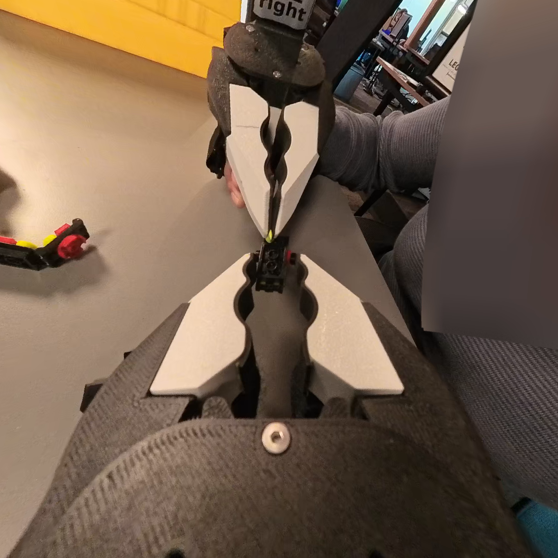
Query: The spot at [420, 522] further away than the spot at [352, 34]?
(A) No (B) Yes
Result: (A) No
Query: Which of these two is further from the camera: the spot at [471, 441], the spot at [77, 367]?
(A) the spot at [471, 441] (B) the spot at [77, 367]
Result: (B) the spot at [77, 367]
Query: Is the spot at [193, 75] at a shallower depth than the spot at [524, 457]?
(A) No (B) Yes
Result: (A) No
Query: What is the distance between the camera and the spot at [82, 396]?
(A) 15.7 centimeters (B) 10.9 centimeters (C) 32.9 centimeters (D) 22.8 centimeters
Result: (B) 10.9 centimeters
